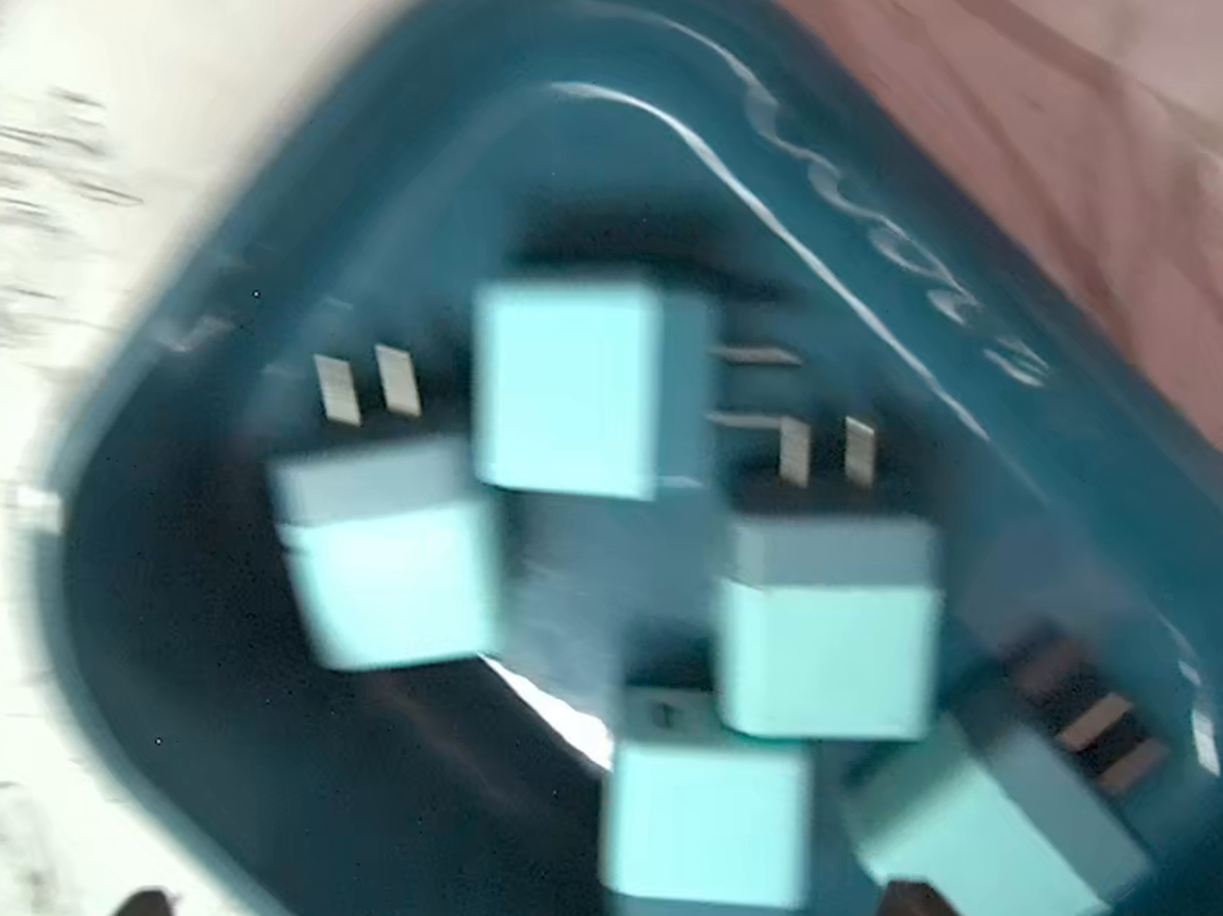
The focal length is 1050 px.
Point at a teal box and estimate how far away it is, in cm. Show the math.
Position in the image: (701, 792)
Edges: (602, 814), (809, 831)
Size in pixels = sqrt((809 - 602)**2 + (831 - 814)**2) = 208 px
Real size ~ 4.4 cm
Distance from the camera = focal length * real size / size in pixels = 1050 * 4.4 / 208 = 22.2 cm
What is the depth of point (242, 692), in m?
0.216
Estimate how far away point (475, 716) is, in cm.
24.8
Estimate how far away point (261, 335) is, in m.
0.219
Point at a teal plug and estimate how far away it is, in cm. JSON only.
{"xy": [382, 509], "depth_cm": 21.1}
